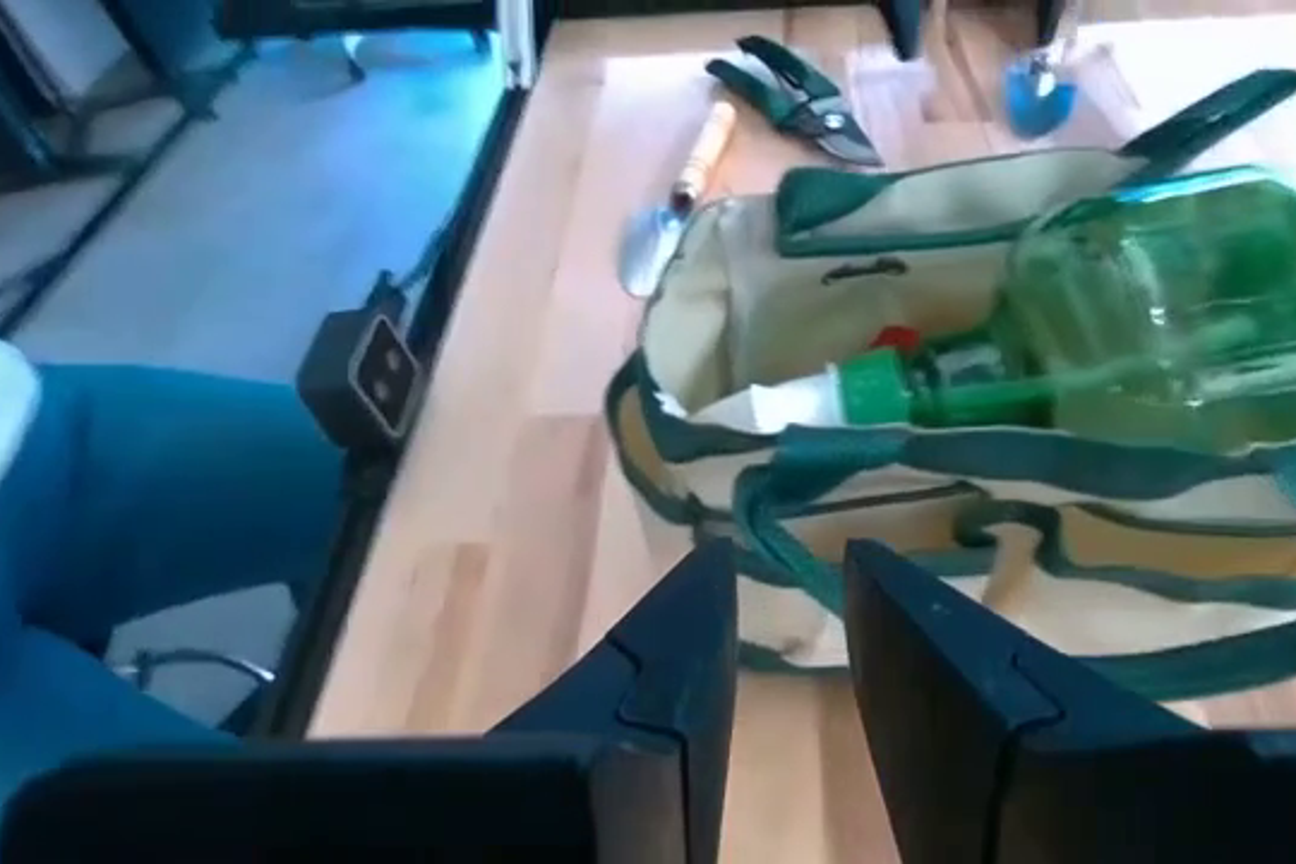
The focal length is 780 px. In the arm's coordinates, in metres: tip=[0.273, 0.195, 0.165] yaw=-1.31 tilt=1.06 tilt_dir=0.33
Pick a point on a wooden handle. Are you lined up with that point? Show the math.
Wooden handle: pixel (716, 133)
Spot straight below the gripper: (827, 852)
Offset right in the picture: about -0.036 m
Offset up in the picture: about 0.406 m
Picture right, in the arm's axes = (cos(yaw), sin(yaw)) = (cos(-1.31), sin(-1.31)) = (0.258, -0.966)
Picture up, in the arm's axes = (-sin(yaw), cos(yaw)) = (0.966, 0.258)
Move = offset right * picture right + offset up * picture up = -0.036 * (0.258, -0.966) + 0.406 * (0.966, 0.258) = (0.383, 0.140) m
New position = tip + move = (0.273, 0.195) + (0.383, 0.140) = (0.656, 0.335) m
Distance to move = sqrt(0.383^2 + 0.140^2) = 0.408 m
Lined up (within 0.02 m)? 0.408 >= 0.02, so no
